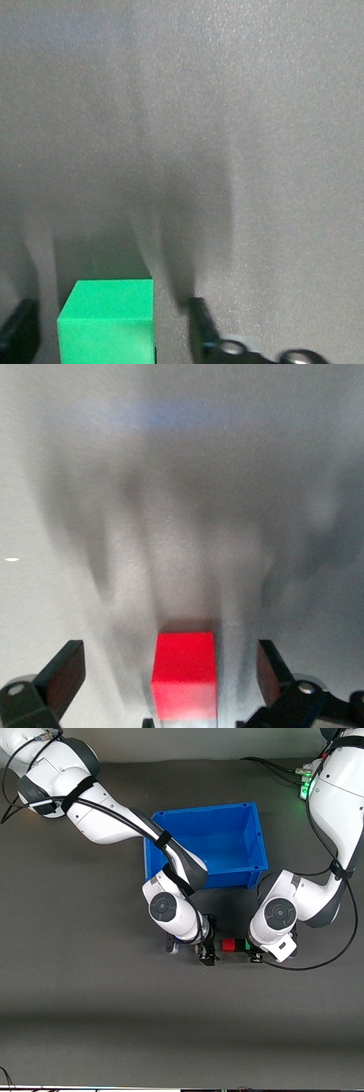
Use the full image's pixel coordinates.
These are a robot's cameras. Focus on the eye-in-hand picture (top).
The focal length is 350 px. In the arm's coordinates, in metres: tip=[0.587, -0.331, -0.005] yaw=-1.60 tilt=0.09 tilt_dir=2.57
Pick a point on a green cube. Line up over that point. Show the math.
Green cube: at (109, 340)
Spot straight below the gripper: (114, 329)
Offset right in the image: about 0.003 m
Offset up in the image: about 0.017 m, ignoring height (the point only appears below the landing spot because of the viewpoint)
Image right, in the arm's axes = (cos(yaw), sin(yaw)) = (cos(-1.60), sin(-1.60)) = (-0.029, -1.000)
Image up, in the arm's axes = (-sin(yaw), cos(yaw)) = (1.000, -0.029)
Move = offset right * image right + offset up * image up = 0.003 * (-0.029, -1.000) + 0.017 * (1.000, -0.029) = (0.017, -0.003) m
New position = tip + move = (0.587, -0.331) + (0.017, -0.003) = (0.604, -0.334) m
Length of the move = sqrt(0.017^2 + (-0.003)^2) = 0.017 m
Lined up already (within 0.02 m)? 0.017 < 0.02, so yes
